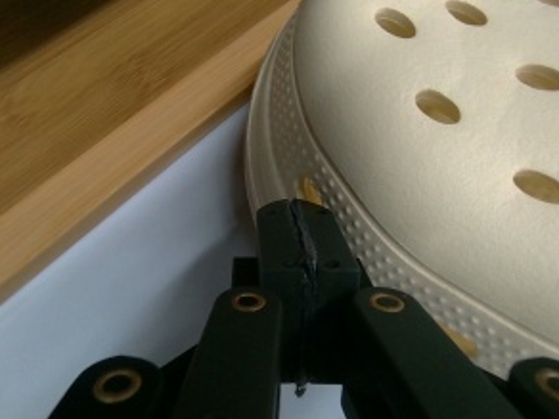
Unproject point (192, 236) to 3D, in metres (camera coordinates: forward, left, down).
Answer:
(0.141, 0.030, 0.009)

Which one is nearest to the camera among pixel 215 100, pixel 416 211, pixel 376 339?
pixel 376 339

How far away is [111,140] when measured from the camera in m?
0.14

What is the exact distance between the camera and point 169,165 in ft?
0.49

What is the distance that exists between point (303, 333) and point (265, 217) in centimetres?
2.7

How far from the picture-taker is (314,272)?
0.08 meters

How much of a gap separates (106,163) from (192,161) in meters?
0.03

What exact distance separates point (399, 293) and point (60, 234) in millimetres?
105

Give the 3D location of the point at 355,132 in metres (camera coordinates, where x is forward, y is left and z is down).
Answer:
(0.093, -0.016, -0.017)

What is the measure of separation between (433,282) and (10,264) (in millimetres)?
120

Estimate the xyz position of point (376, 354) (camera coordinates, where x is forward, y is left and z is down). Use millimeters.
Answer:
(63, -14, 22)

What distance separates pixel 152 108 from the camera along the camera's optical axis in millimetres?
149

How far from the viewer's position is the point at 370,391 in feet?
0.23

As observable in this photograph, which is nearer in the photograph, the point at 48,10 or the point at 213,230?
the point at 213,230

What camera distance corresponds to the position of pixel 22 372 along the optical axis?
0.392 feet

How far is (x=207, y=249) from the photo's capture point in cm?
13.9

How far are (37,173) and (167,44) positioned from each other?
2.84 inches

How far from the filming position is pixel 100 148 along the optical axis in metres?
0.14

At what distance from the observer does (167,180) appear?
0.15m

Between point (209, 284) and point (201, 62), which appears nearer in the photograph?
point (209, 284)

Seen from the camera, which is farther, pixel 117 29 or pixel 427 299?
pixel 117 29

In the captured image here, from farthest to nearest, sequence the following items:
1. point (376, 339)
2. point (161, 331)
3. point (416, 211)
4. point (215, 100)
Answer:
1. point (215, 100)
2. point (161, 331)
3. point (416, 211)
4. point (376, 339)

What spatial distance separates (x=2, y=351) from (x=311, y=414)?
9.4cm
